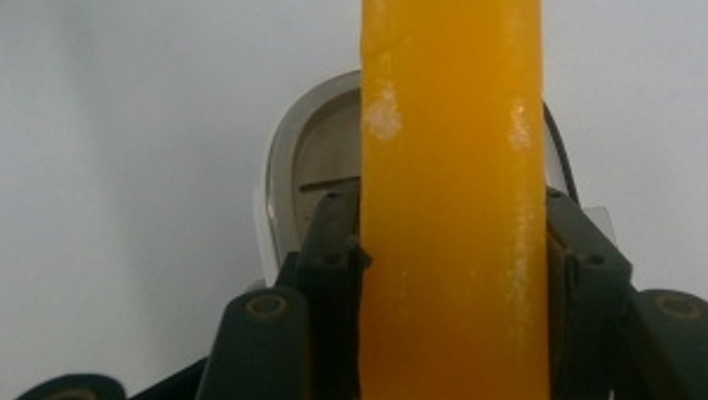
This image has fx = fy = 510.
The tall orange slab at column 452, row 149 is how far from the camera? approx. 0.078 m
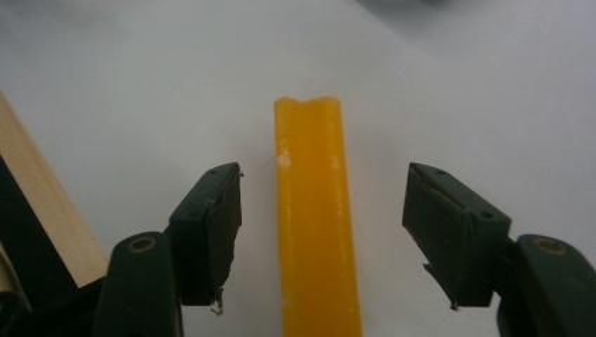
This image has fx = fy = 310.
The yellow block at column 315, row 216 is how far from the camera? approx. 0.117 m
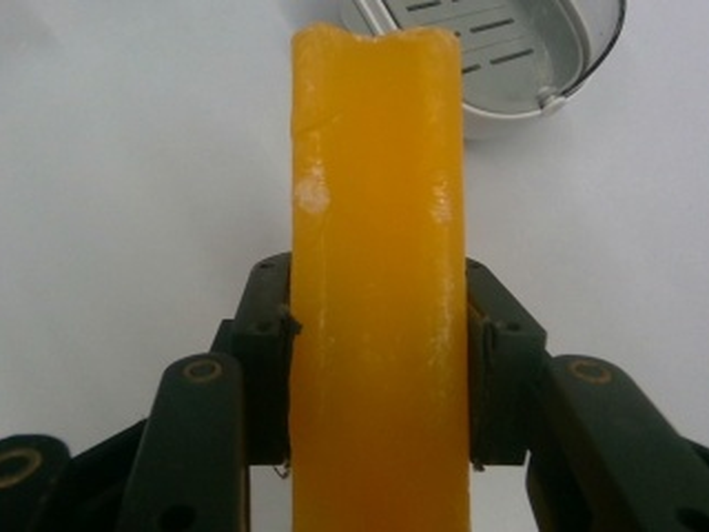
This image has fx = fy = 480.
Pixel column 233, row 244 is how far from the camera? approx. 0.213 m
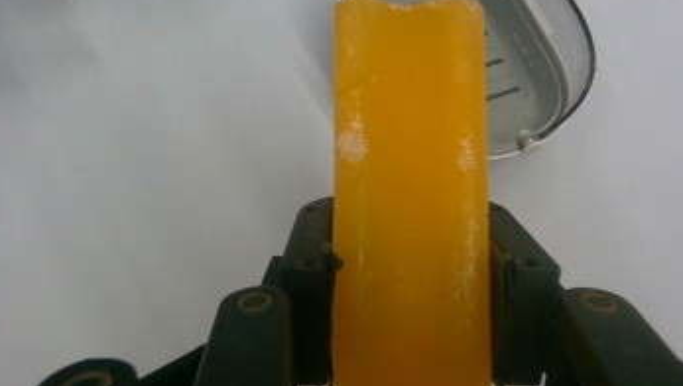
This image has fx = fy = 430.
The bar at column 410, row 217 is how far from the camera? approx. 0.079 m
